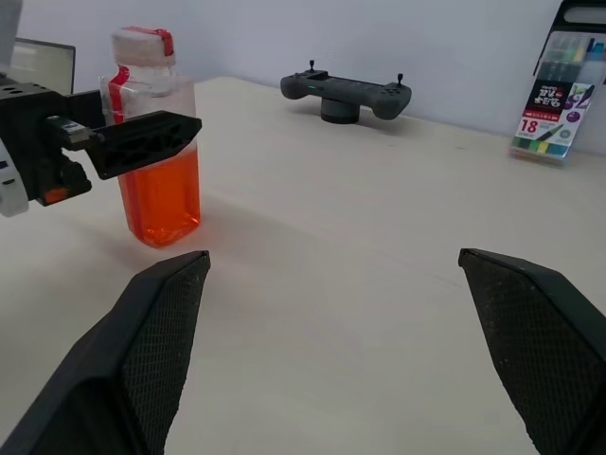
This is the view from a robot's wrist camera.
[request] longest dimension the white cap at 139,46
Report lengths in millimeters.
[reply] 38mm
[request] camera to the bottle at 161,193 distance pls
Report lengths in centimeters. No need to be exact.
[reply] 30cm
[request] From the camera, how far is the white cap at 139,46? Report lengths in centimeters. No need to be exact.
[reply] 24cm
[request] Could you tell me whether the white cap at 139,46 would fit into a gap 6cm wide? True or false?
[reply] True
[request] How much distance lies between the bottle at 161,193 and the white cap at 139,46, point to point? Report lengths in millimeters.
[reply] 108mm
